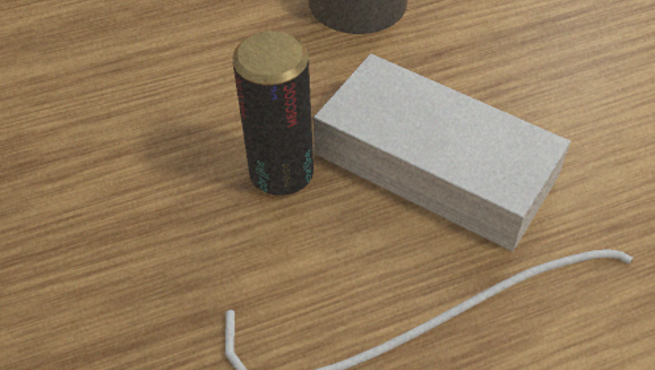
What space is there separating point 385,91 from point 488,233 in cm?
14.5

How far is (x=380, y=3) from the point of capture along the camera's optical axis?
29.51 inches

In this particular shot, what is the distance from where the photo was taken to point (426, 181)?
61.8cm

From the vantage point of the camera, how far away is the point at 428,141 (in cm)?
62.7

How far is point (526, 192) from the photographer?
0.595m

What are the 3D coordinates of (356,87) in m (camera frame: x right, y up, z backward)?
(0.024, 0.080, -0.665)

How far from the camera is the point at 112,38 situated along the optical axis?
774 millimetres

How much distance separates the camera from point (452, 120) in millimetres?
641

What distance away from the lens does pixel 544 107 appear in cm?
71.2

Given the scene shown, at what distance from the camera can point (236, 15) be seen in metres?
0.793

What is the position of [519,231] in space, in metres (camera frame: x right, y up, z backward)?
(0.145, -0.035, -0.598)

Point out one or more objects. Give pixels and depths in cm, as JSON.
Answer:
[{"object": "box", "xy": [440, 149], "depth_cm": 62.2}, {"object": "can", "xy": [276, 111], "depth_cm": 57.2}]
